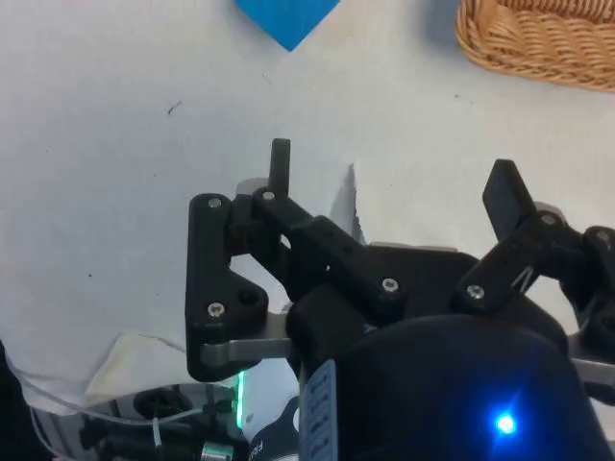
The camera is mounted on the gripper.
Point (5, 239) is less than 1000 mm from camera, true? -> yes
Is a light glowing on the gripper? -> Yes, a blue one.
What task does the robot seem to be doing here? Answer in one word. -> Grasping
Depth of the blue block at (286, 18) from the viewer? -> 376 mm
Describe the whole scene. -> A black robot gripper with open fingers and a glowing blue light is above a worn white surface. A blue object and part of a wicker basket are at the top of the view. Cables, dark equipment and a bright green strip can be seen at the lower left.
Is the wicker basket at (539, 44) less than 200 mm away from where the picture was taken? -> no
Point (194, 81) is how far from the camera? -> 456 mm
